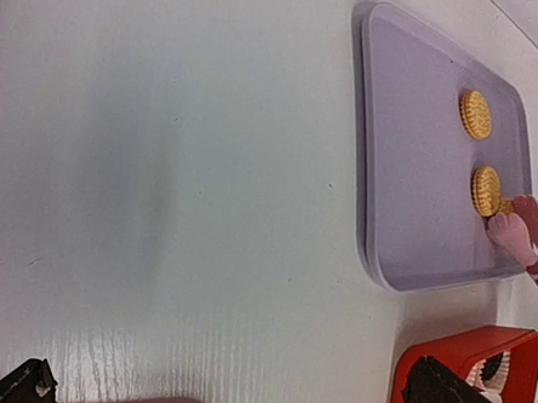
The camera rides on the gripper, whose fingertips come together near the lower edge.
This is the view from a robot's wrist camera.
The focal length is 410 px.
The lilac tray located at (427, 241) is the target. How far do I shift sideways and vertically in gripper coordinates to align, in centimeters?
The gripper should go 15.4 centimeters right and 8.5 centimeters down.
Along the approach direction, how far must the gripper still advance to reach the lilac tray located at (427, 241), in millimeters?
Approximately 185 millimeters.
